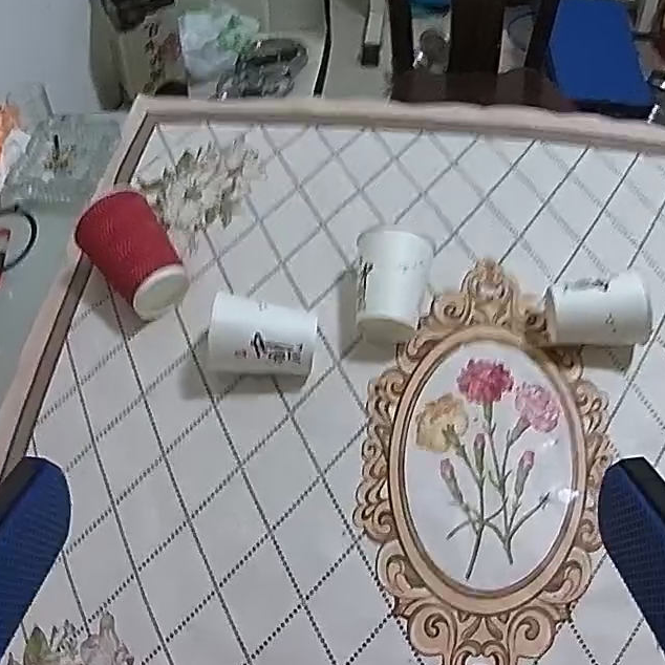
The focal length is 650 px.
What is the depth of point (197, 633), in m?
0.43
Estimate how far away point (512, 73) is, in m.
1.39
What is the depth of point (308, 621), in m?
0.44
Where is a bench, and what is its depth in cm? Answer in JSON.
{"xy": [219, 569], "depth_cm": 46.4}
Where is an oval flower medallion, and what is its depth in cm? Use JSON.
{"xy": [487, 454], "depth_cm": 51.1}
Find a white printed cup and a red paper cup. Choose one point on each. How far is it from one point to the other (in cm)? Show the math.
White printed cup: at (259, 336), depth ≈ 52.7 cm
Red paper cup: at (129, 253), depth ≈ 57.7 cm
Difference across the image ≈ 14.5 cm
Depth difference = 57.7 - 52.7 = 5.0 cm
Straight-line distance = √(difference across the image² + depth difference²) = √(14.5² + 5.0²) = 15.3 cm
